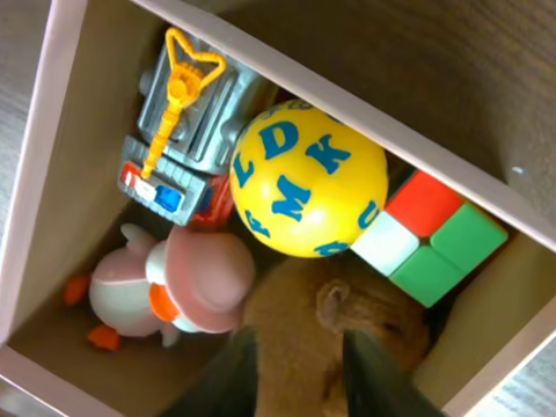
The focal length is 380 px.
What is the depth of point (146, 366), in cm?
21.7
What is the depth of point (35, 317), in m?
0.199
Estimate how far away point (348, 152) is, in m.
0.130
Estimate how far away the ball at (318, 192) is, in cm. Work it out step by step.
Actual size ≈ 5.7 cm
Edges: (237, 144), (370, 223)
Size in pixels = √((370 − 237)² + (223 − 144)²) = 155 px
Distance from the camera = focal length × actual size ÷ size in pixels = 380 × 5.7 ÷ 155 = 14.0 cm
